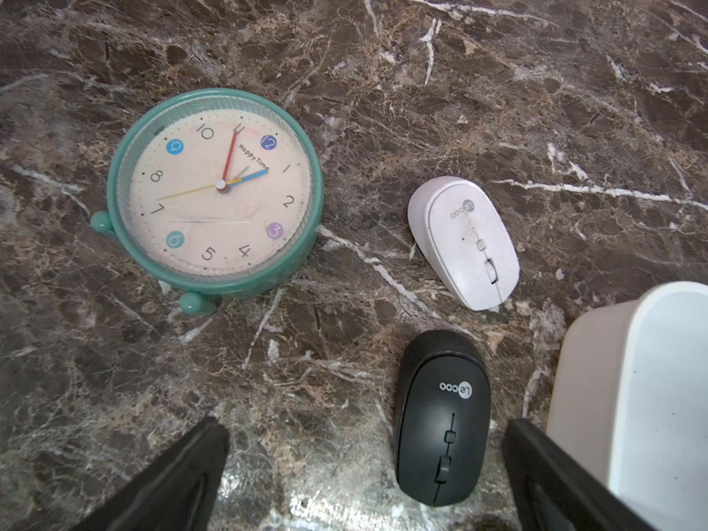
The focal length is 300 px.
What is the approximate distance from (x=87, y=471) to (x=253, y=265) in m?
0.15

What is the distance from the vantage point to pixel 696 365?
21.9cm

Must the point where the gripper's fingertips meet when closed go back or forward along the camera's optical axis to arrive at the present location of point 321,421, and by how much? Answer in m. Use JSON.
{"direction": "forward", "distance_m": 0.099}

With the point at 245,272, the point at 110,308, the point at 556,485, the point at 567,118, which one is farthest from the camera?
the point at 567,118

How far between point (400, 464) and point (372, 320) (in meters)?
0.08

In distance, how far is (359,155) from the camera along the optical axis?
23.8 centimetres

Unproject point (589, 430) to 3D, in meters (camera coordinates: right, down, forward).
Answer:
(0.132, 0.086, 0.162)

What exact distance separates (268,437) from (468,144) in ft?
0.84

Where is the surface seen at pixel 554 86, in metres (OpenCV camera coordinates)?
(0.189, -0.158, 0.273)

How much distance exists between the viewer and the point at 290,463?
188 mm

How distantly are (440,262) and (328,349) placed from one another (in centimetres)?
9.4

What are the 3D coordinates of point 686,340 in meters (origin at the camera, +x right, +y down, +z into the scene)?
(0.240, 0.051, 0.205)

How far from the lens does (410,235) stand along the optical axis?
0.23m

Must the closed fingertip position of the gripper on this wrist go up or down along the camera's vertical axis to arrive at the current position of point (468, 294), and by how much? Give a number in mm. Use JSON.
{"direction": "up", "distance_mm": 32}

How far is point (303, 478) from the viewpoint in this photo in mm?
187

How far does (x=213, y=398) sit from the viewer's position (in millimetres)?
192

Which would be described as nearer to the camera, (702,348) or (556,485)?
(556,485)

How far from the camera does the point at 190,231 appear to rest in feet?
0.60

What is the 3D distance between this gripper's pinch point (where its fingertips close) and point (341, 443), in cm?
11.4

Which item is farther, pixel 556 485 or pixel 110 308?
pixel 110 308

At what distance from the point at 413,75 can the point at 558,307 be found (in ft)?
0.72

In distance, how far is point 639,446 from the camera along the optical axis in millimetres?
207

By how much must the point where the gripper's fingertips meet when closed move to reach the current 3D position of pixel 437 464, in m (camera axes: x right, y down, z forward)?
(0.046, 0.060, 0.079)

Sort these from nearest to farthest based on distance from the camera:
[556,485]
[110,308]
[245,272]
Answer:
[556,485] < [245,272] < [110,308]

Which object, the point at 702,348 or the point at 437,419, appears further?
the point at 702,348

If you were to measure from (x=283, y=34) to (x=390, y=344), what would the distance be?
0.26 meters

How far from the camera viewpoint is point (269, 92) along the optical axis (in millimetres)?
243
